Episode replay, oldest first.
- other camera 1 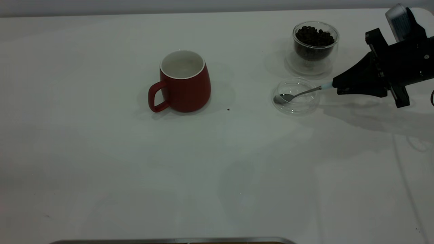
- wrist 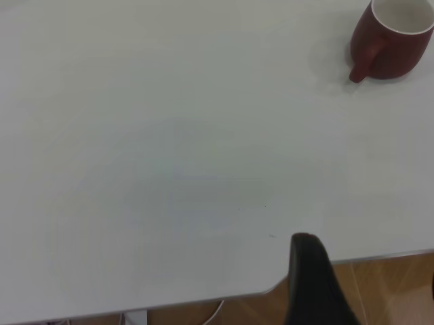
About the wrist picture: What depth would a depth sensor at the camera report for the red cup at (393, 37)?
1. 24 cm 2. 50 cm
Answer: 2
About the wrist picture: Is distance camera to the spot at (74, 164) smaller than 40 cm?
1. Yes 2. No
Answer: 2
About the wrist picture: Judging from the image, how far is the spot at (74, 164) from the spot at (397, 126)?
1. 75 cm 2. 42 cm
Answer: 2
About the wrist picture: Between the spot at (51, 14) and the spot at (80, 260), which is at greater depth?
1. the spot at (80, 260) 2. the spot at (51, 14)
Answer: 2
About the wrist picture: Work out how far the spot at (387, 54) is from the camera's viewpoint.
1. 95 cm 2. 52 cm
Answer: 2
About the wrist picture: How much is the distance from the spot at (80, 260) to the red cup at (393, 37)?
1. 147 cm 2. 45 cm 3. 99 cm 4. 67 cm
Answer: 2
